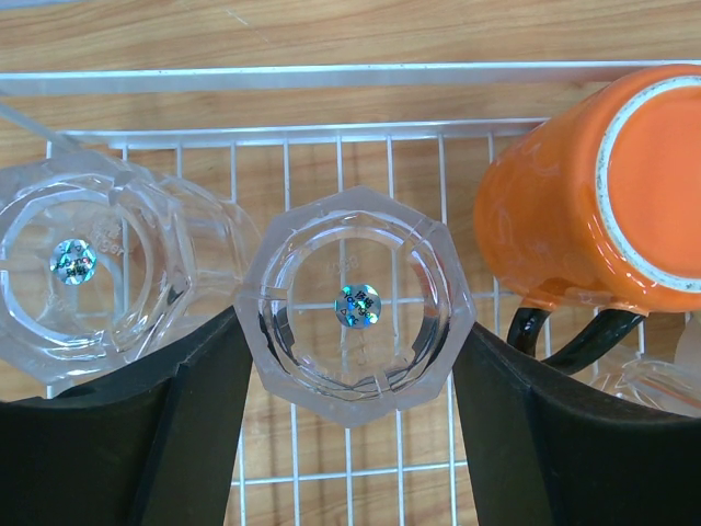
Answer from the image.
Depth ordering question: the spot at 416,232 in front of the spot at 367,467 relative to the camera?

Yes.

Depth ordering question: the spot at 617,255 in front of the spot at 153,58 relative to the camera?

Yes.

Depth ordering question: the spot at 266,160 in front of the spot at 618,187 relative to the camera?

No.

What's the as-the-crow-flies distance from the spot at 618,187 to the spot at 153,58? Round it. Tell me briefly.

Roughly 25cm.

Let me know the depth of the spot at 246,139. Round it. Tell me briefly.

The camera is 25cm from the spot at 246,139.

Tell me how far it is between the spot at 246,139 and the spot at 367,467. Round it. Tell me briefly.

It's about 21cm.

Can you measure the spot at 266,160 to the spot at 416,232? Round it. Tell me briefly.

About 16cm apart.

